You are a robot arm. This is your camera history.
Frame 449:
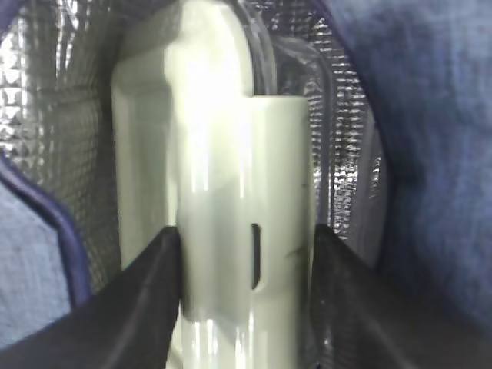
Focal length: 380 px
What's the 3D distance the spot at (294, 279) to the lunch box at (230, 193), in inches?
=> 1.1 in
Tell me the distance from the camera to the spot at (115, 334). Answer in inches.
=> 2.6 in
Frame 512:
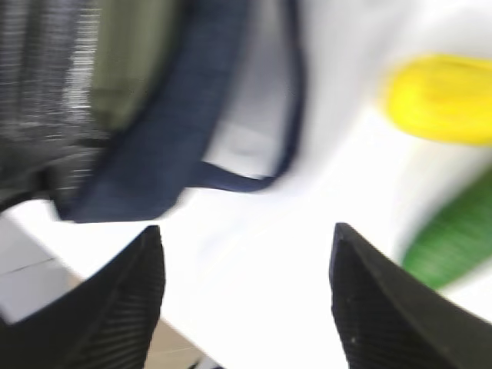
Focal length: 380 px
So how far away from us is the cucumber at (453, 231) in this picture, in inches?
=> 8.6 in
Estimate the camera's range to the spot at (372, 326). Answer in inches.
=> 3.4 in
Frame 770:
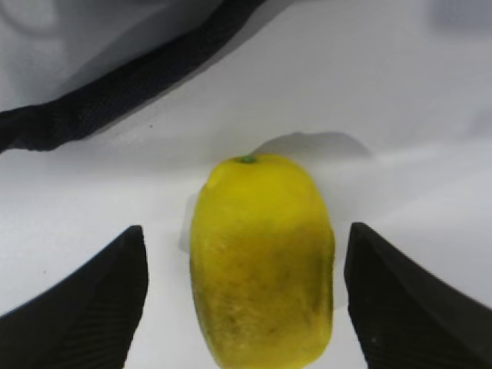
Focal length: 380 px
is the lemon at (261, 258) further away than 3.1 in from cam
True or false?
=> true
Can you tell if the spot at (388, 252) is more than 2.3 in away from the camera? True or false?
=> true
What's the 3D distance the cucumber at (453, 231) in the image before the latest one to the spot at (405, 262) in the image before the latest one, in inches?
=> 1.5 in
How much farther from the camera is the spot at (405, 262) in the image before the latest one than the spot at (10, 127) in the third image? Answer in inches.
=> 4.6 in
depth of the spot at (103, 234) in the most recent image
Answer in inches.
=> 6.1 in
